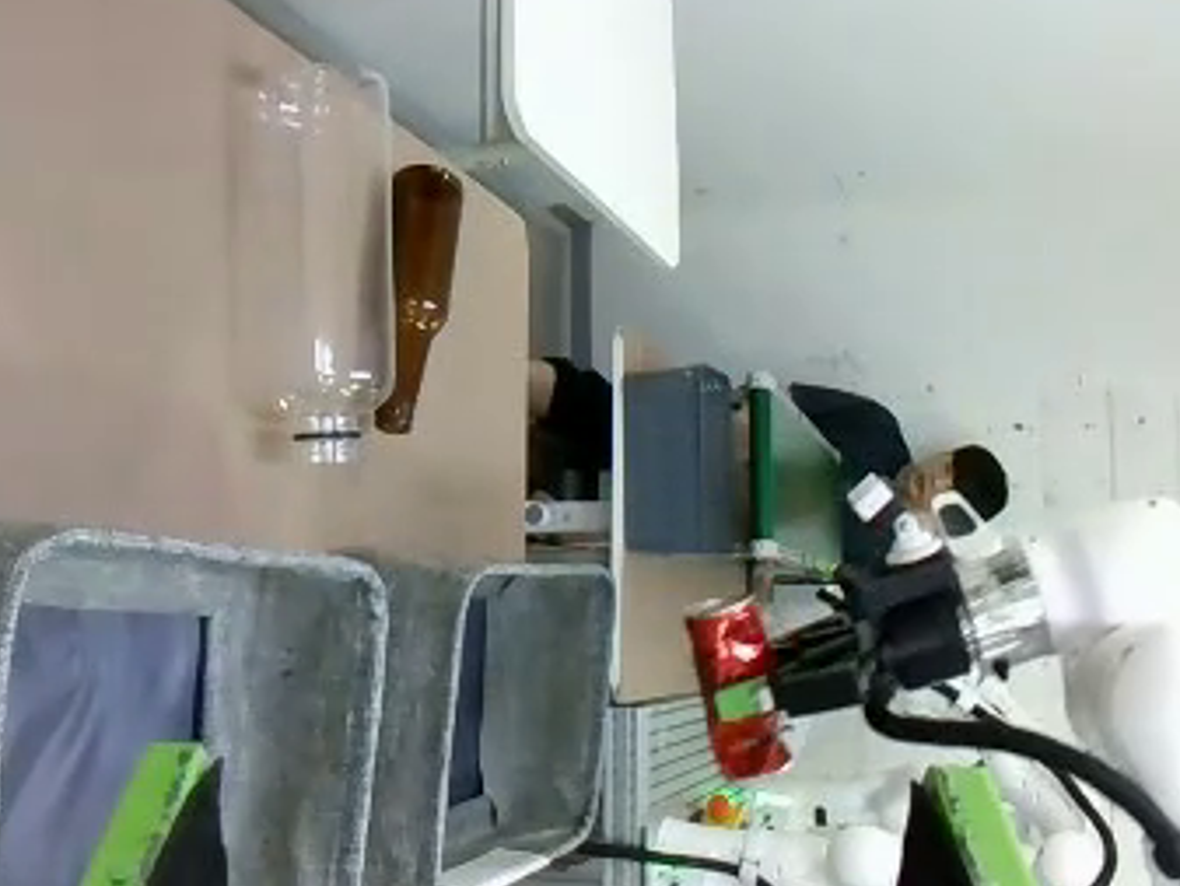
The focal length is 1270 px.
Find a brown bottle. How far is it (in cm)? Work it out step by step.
Position in the image: (425, 190)
Endpoints: (410, 423), (429, 165)
Size in pixels = √((429 - 410)² + (423 - 165)²) = 259 px
Physical size ≈ 19.1 cm
Depth = focal length · physical size / size in pixels = 1270 · 19.1 / 259 = 93.7 cm
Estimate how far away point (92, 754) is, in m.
0.59
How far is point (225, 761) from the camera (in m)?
0.68
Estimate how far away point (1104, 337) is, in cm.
305.6
